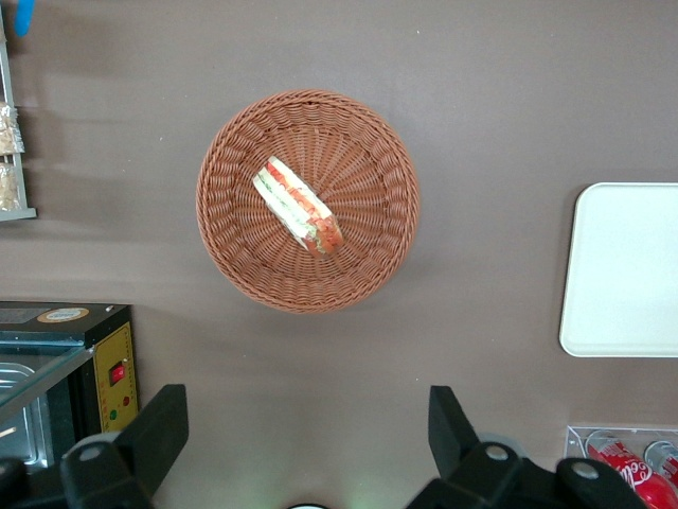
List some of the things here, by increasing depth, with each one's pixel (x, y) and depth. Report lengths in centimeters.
1. plastic wrapped bread: [305, 216]; 47.5 cm
2. black yellow toaster oven: [68, 375]; 50.6 cm
3. red soda can: [653, 488]; 55.3 cm
4. plastic wrapped bread: [9, 188]; 56.3 cm
5. brown wicker basket: [355, 162]; 56.8 cm
6. white tray: [621, 298]; 61.7 cm

